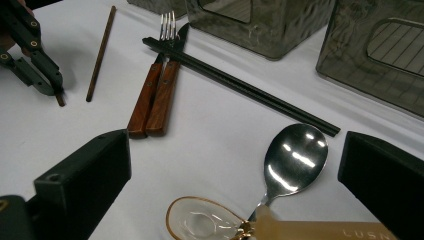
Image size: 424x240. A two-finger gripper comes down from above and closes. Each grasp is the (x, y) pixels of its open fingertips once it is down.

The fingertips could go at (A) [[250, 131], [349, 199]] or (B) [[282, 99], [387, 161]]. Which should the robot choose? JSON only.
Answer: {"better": "A", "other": "misses"}

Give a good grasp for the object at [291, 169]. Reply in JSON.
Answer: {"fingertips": [[258, 138], [334, 190]]}

